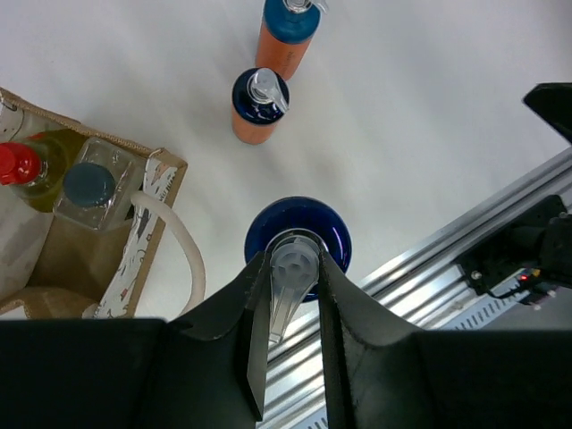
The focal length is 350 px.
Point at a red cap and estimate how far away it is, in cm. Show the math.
Pixel: (21, 163)
Edge pixels: (20, 143), (20, 183)
Apparent span = 183 − 143 = 40 px
Actual span ≈ 2.9 cm
Depth = focal length × actual span / apparent span = 350 × 2.9 / 40 = 25.4 cm
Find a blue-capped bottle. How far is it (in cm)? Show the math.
Pixel: (290, 21)
Edge pixels: (263, 20), (309, 42)
Apparent span = √((309 − 263)² + (42 − 20)²) = 51 px
Actual span ≈ 4.9 cm
Depth = focal length × actual span / apparent span = 350 × 4.9 / 51 = 33.6 cm
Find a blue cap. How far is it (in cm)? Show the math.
Pixel: (88, 182)
Edge pixels: (89, 163), (89, 206)
Apparent span = 206 − 163 = 43 px
Actual span ≈ 3.4 cm
Depth = focal length × actual span / apparent span = 350 × 3.4 / 43 = 27.7 cm
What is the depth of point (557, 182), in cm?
54.7
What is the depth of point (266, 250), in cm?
14.9
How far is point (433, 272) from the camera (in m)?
0.521
